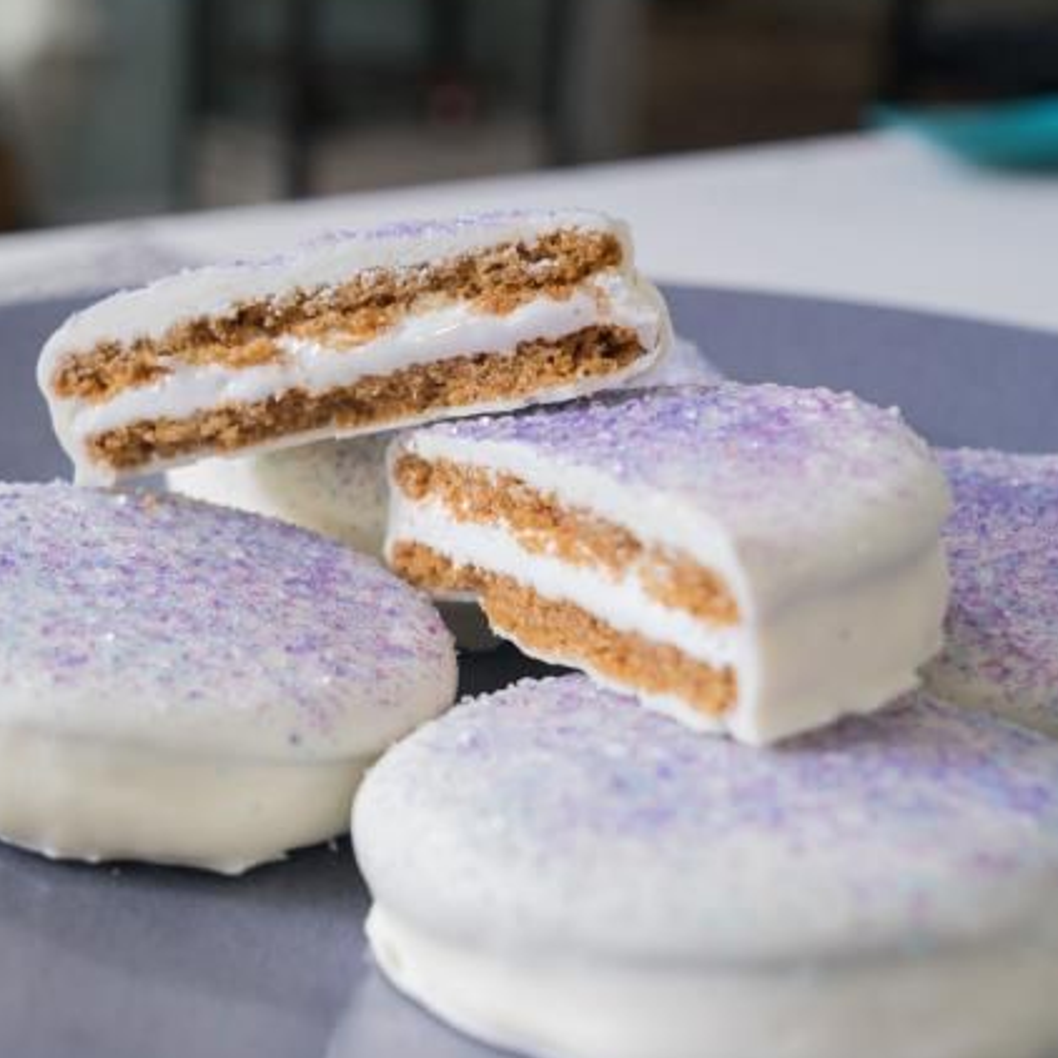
**Question:** Estimate the distance between the camera and the round cookie sandwich at pixel (121,670). Use centimeters. Digits only.
**Answer:** 29.6

**Question:** Which is closest to the camera between the graham cracker layer at pixel (344,312) and the surface at (765,853)?
**Answer:** surface at (765,853)

**Question:** Tell me the distance between the camera and the surface at (650,801). Use centimeters. Digits only.
**Answer:** 27.2

**Question:** What's the camera depth reading for the surface at (495,374)? Use centimeters. Digits only.
**Answer:** 34.5

**Question:** 10 cm — is the surface at (419,758) closer than that to the camera? (yes/no)
**Answer:** no

**Question:** What's the spatial distance between the round cookie sandwich at pixel (121,670) and the graham cracker layer at pixel (344,312)? Use centimeters. Digits only.
**Answer:** 6.6

**Question:** I'm wondering how far the surface at (650,801) is from the surface at (765,853). Use centimeters. Digits only.
**Answer:** 1.4

